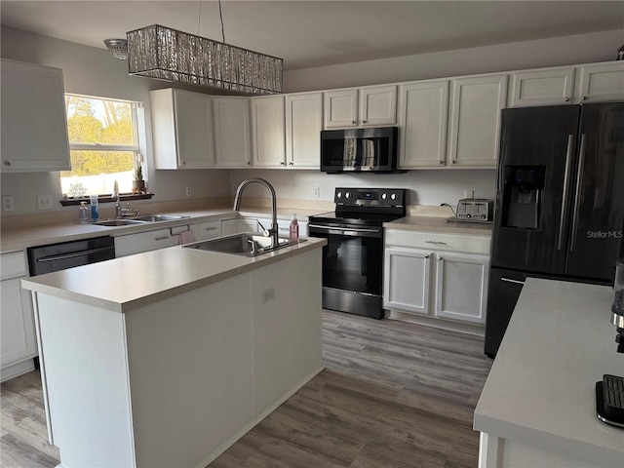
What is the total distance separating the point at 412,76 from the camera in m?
4.04

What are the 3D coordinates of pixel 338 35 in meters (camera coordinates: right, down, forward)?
(0.21, -1.57, 3.39)

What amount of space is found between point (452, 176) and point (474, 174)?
7.4 inches

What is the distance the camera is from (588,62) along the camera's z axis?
3.38 m

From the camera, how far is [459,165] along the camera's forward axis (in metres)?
3.59

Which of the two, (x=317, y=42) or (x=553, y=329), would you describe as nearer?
(x=553, y=329)

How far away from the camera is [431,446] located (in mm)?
2119

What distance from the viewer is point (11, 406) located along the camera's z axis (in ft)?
8.09

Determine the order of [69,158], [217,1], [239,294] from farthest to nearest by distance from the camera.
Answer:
1. [69,158]
2. [217,1]
3. [239,294]

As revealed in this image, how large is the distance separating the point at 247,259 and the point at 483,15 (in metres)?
2.33

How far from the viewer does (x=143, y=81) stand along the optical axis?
4.14m

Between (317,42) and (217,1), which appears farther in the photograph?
(317,42)

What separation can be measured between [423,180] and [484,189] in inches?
21.8

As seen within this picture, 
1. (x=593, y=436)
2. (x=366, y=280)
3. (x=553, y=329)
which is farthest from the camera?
(x=366, y=280)

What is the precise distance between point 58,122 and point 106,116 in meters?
0.84

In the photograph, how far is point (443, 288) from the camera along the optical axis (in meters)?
3.52

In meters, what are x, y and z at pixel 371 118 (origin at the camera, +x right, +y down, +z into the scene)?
(0.55, -1.06, 3.91)

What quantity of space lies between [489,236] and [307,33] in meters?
2.11

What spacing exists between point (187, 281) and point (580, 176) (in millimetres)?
2421

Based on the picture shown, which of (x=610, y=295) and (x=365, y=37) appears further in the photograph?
(x=365, y=37)

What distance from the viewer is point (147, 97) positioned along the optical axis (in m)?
4.21

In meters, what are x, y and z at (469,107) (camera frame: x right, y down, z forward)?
(1.28, -1.03, 3.47)

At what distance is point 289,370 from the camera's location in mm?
2566
